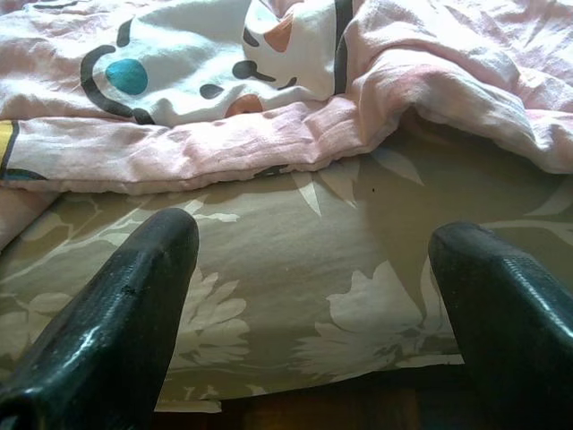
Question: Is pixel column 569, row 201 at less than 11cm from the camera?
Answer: no

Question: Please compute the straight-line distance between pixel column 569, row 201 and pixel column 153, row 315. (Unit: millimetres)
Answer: 221mm

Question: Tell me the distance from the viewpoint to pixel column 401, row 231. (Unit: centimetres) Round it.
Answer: Around 21cm.

